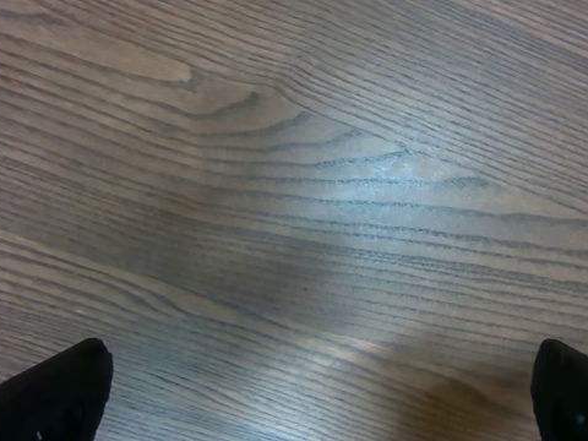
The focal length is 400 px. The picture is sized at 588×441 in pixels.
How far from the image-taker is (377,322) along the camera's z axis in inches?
9.70

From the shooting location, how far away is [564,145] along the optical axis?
0.24 metres

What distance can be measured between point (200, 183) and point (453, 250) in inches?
6.33

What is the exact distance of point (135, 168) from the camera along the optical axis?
0.24m

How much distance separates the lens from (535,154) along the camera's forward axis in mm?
242

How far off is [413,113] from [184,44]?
0.462 ft

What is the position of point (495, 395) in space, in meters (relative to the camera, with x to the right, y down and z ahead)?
(0.132, 0.115, 0.251)

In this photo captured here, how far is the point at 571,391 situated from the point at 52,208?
0.839 ft

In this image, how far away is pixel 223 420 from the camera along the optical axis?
0.811 feet

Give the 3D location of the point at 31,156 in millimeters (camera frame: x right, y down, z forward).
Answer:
(-150, -37, 234)

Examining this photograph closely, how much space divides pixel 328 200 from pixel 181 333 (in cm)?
12.0

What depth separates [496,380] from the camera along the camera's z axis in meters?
0.25

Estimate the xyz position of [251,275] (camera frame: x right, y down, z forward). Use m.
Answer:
(-0.025, 0.033, 0.242)

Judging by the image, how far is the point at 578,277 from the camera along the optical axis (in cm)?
24.7

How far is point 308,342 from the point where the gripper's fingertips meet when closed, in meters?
0.16

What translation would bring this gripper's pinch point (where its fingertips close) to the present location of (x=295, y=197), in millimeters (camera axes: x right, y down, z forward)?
(-3, -48, 145)

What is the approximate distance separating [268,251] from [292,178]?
0.152 ft

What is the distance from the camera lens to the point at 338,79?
0.24 m

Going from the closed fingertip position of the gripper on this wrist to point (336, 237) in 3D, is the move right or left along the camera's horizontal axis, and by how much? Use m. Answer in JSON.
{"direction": "right", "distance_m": 0.021}

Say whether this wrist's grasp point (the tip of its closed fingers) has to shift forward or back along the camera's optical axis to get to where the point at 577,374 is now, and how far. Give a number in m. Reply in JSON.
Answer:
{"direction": "back", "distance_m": 0.021}

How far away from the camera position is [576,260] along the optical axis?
0.809ft

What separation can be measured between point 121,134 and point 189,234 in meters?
0.07
